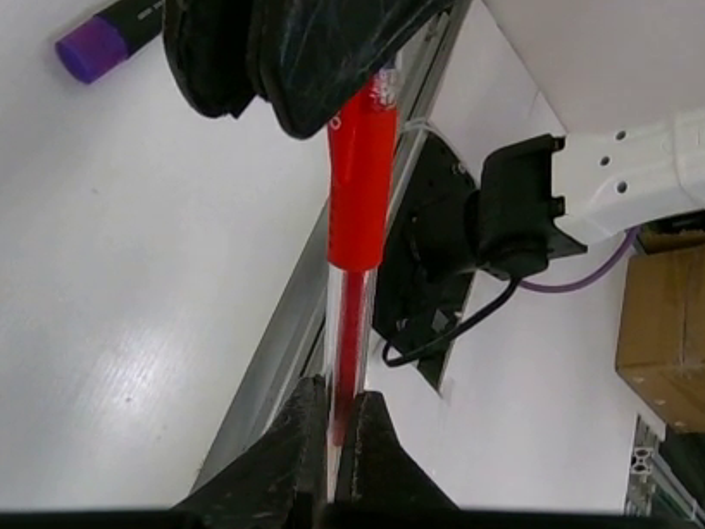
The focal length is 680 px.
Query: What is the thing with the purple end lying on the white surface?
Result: It looks like a marker with a black body.
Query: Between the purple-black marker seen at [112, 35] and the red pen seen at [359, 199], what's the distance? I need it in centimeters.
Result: 32.3 centimetres
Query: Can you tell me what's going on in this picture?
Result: A black gripper holds a red and clear pen above a white tabletop, with another marker lying nearby and a white and black robotic arm mounted at the table's edge.
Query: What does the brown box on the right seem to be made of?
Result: Cardboard
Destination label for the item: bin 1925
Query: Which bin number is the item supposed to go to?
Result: Bin 1925
